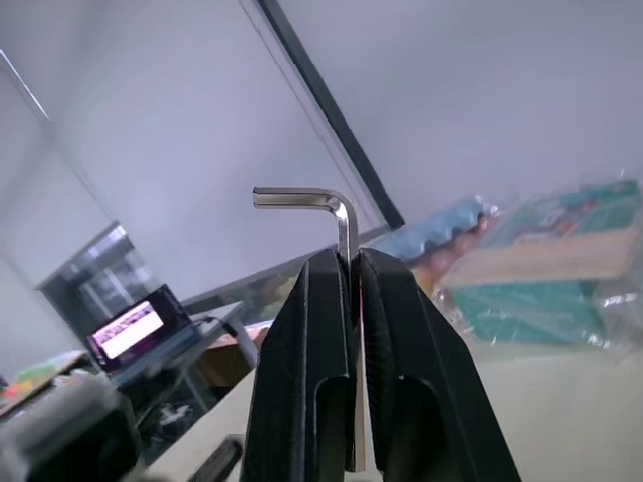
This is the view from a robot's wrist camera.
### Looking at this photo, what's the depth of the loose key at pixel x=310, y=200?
Around 11.0 cm

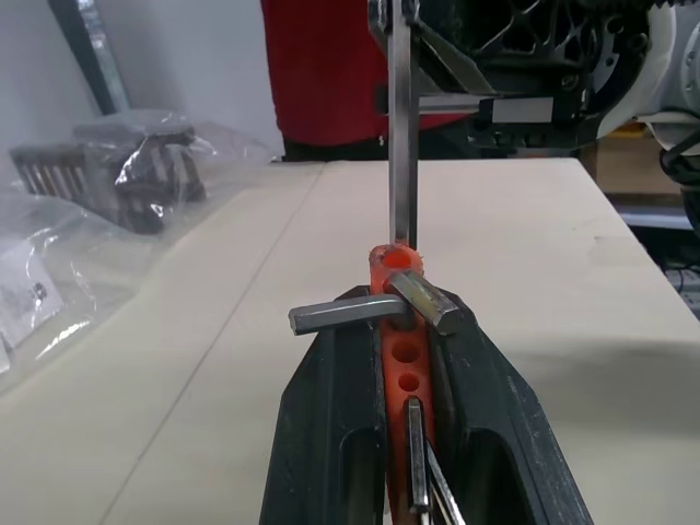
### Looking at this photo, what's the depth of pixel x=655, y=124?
Around 21.8 cm

